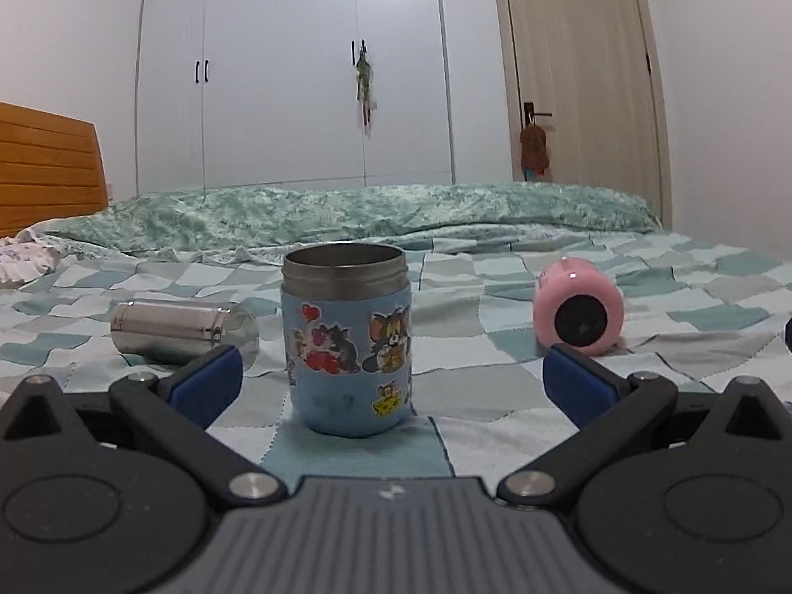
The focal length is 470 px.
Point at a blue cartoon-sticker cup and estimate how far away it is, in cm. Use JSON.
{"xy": [347, 341], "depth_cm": 26.0}
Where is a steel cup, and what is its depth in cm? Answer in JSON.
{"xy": [183, 328], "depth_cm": 38.9}
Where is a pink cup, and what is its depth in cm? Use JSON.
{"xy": [578, 316], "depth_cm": 36.8}
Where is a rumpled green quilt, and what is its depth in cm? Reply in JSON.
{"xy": [371, 214], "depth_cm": 118.2}
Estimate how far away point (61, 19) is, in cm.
159.7
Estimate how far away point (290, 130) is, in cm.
231.8
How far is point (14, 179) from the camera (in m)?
1.283
